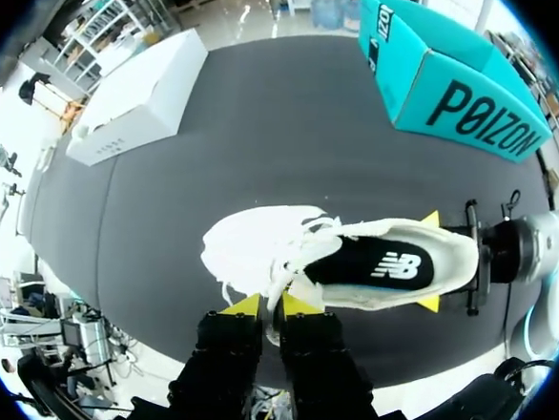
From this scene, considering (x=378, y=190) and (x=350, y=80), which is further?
(x=350, y=80)

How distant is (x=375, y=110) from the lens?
0.277m

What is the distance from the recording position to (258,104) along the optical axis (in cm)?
31.2

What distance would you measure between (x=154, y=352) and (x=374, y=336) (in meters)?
1.508

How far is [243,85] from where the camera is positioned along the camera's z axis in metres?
0.332

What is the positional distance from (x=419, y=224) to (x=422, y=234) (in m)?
0.021

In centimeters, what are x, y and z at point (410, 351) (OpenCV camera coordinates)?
(18.8, 19.6, 18.5)

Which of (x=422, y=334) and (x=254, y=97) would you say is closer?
(x=422, y=334)

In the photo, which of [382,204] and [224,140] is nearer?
[382,204]

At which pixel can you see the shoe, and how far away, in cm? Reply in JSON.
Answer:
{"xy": [348, 261], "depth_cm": 20.4}

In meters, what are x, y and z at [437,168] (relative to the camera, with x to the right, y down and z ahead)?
(0.246, -0.067, 0.239)

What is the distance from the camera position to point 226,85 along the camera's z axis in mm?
340

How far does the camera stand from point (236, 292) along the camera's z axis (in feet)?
0.803

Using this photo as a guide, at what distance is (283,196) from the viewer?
0.872ft

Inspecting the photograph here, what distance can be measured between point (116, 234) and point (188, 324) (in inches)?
9.20

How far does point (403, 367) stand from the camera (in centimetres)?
18.0

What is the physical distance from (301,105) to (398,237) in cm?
24.4

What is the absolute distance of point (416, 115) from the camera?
0.220m
